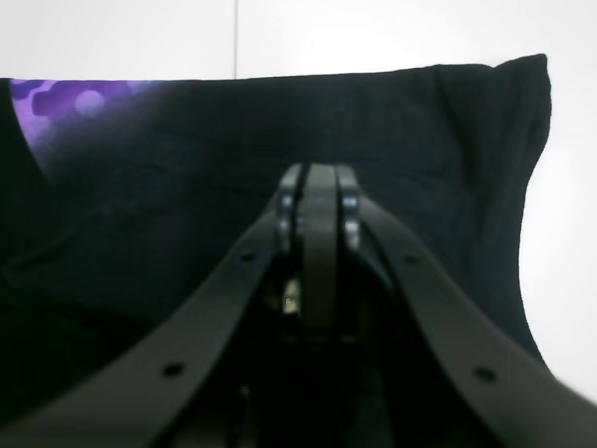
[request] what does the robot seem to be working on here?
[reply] handling or folding cloth
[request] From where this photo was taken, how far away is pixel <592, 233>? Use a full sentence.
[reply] The distance between the lens and pixel <592, 233> is 215 mm.
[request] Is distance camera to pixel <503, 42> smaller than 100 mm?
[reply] No
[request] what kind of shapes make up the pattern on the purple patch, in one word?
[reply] spots
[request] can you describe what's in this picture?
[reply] a dark gripper reaches over a black cloth with a purple patch near its upper left, lying on a white surface.
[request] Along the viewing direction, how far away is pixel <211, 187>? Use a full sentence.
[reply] The camera sees pixel <211, 187> at a depth of 185 mm.
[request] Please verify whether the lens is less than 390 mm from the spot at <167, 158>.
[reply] Yes
